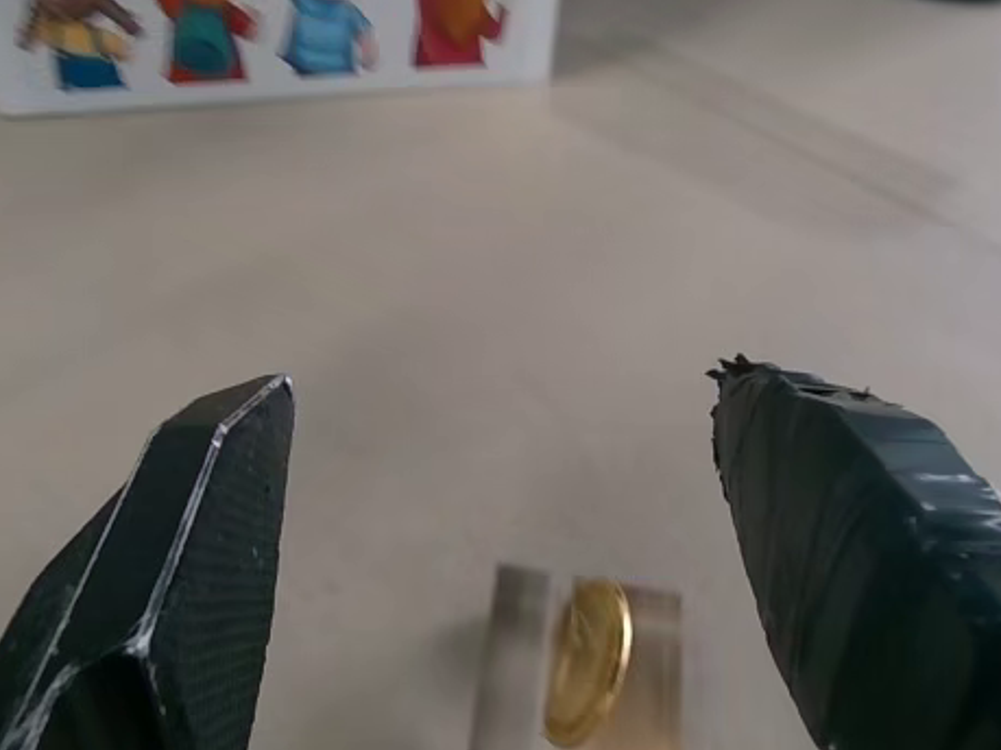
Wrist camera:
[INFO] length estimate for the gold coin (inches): 0.9
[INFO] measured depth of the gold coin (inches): 4.9
